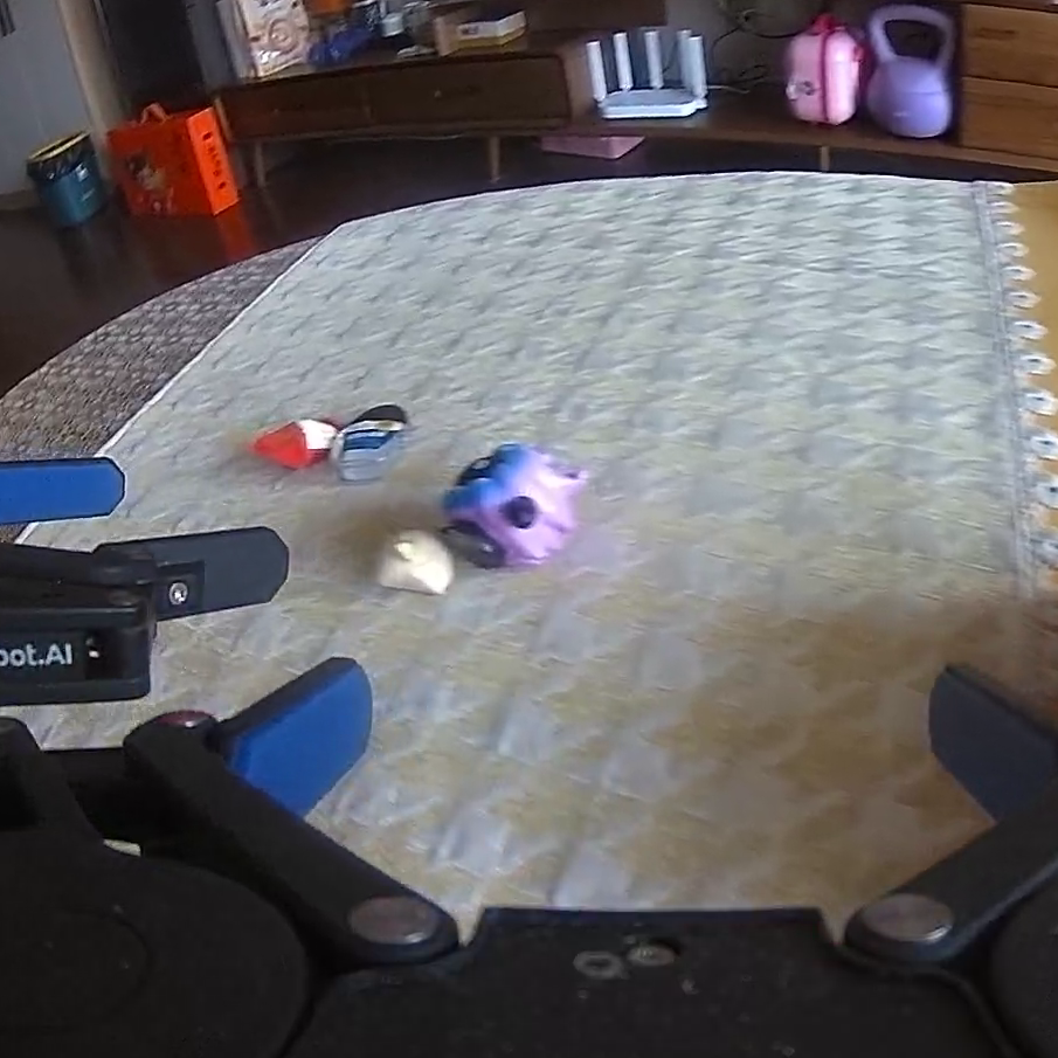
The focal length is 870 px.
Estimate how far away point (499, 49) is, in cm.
178.3
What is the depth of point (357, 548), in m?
0.376
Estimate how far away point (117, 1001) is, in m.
0.041
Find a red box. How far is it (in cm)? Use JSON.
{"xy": [168, 161], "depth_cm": 214.3}
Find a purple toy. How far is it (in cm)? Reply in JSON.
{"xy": [512, 498], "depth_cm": 32.5}
